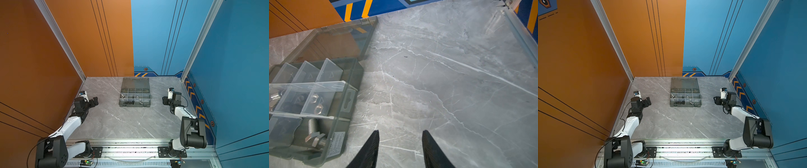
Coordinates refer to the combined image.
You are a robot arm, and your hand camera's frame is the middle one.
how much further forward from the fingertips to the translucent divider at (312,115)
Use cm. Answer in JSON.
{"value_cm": 6.6}
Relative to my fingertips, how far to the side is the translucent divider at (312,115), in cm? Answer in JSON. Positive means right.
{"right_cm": -15.7}
